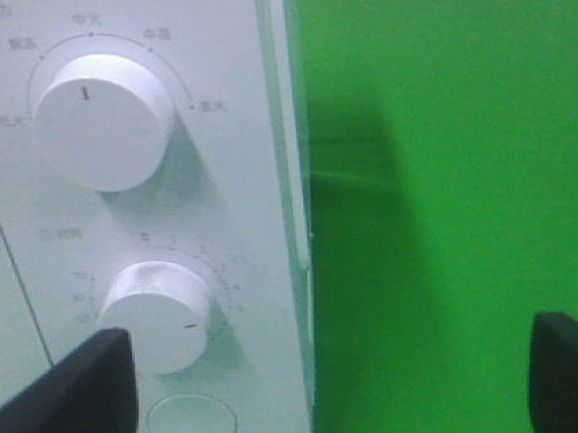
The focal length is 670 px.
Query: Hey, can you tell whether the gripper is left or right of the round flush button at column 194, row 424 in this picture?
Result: Right.
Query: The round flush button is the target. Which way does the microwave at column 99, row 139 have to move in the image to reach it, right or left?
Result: Right.
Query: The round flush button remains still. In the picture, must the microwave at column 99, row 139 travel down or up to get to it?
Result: Down.
